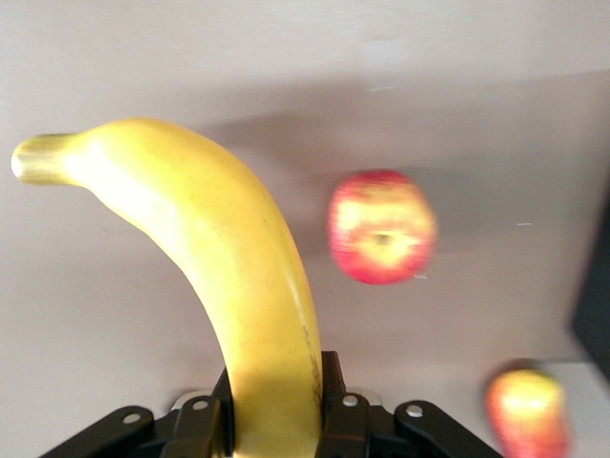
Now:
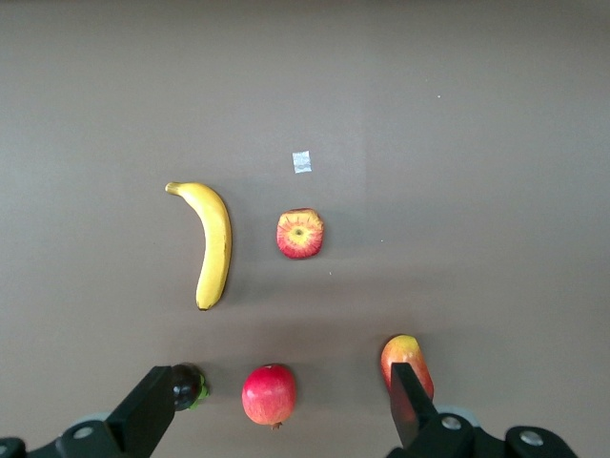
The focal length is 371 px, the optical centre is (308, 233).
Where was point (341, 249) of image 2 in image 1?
[448, 238]
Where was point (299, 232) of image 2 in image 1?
[387, 239]
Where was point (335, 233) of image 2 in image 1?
[439, 211]
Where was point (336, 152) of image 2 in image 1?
[466, 40]
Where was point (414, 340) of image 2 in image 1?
[551, 383]
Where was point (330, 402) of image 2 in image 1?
hidden
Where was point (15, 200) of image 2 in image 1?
out of view
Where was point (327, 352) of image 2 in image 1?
[404, 379]
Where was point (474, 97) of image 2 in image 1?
out of view
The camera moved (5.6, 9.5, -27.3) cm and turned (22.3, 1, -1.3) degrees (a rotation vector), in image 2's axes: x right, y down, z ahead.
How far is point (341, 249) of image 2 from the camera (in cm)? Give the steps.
Match in image 1: (448, 238)
Lens distortion: small
Corrected for the turn = (448, 238) rotated by (-22.3, -1, 1.3) degrees = (451, 394)
Shift in y = 394 - 249 = 145 px
Pixels from centre = 394 - 233 = 161 px
Depth = (focal length * move down - pixels from centre * move ahead) / shift = (371 * 9.5 - 161 * (-27.3)) / 145 = (3524.5 - (-4395.3)) / 145 = 7919.8 / 145 = 54.6 cm
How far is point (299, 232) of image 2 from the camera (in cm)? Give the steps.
Match in image 1: (387, 239)
Lens distortion: small
Corrected for the turn = (387, 239) rotated by (-22.3, -1, 1.3) degrees = (385, 394)
Shift in y = 394 - 232 = 162 px
Pixels from centre = 394 - 233 = 161 px
Depth = (focal length * move down - pixels from centre * move ahead) / shift = (371 * 9.5 - 161 * (-27.3)) / 162 = (3524.5 - (-4395.3)) / 162 = 7919.8 / 162 = 48.9 cm
